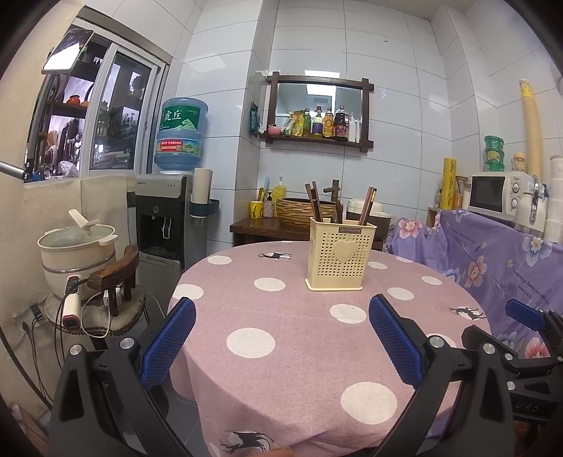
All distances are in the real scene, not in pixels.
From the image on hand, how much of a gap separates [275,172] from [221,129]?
0.52 meters

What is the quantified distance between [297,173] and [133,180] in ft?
3.43

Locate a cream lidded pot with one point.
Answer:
(75, 253)

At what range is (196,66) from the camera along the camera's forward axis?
1000mm

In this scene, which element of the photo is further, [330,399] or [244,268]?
[244,268]

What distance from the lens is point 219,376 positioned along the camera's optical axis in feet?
0.70

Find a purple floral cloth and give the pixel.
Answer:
[492, 260]

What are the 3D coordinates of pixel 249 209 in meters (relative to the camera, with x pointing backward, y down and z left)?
(-1.396, -0.171, 0.212)

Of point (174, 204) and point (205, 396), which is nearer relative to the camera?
point (205, 396)

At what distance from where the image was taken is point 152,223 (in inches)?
38.36

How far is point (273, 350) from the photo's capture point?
0.904 feet

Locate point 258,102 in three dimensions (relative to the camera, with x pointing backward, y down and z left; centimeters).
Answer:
(-123.8, -89.4, 16.1)

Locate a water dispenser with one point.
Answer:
[165, 214]

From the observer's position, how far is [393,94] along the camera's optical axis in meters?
1.20

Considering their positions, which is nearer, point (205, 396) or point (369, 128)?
point (205, 396)

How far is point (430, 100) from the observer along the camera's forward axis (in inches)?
44.82

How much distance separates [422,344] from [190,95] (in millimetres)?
1485

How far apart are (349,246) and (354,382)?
289mm

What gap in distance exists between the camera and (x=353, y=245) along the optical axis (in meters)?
0.45

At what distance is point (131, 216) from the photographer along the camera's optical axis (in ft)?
3.08
